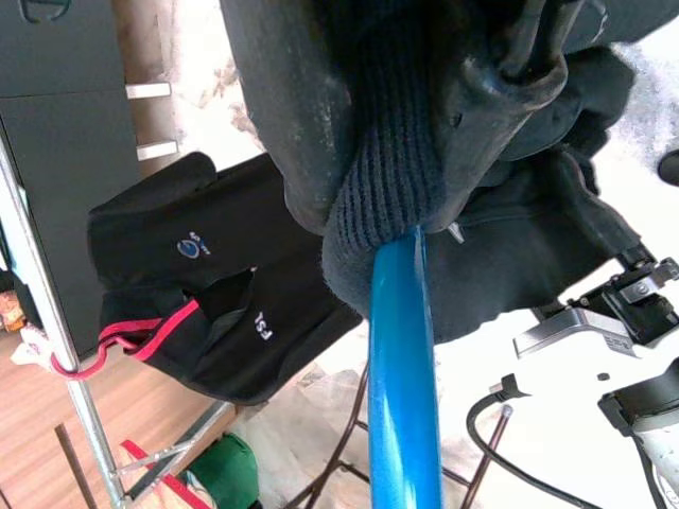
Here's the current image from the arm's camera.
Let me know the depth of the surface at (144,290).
About 25.2 in.
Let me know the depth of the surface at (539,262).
About 10.4 in.
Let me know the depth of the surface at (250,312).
About 27.8 in.
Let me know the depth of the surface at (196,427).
About 34.0 in.
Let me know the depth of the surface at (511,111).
About 2.4 in.
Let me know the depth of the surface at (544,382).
About 9.0 in.
